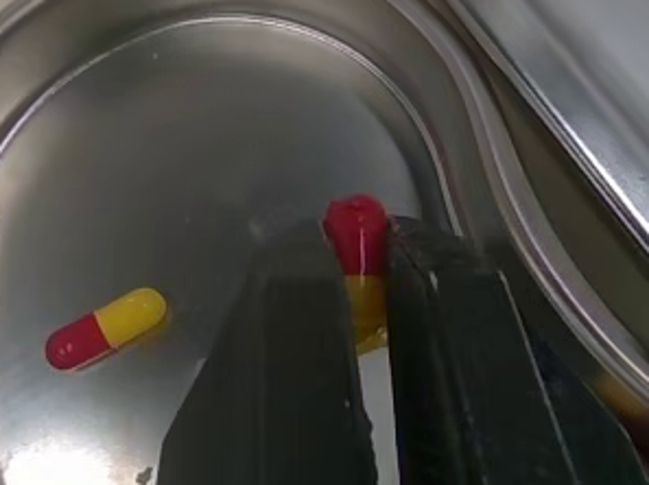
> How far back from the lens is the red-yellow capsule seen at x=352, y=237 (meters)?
I'd say 0.099 m.
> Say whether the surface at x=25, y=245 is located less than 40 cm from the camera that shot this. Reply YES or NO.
YES
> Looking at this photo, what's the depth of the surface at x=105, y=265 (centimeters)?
Its depth is about 16.0 cm.
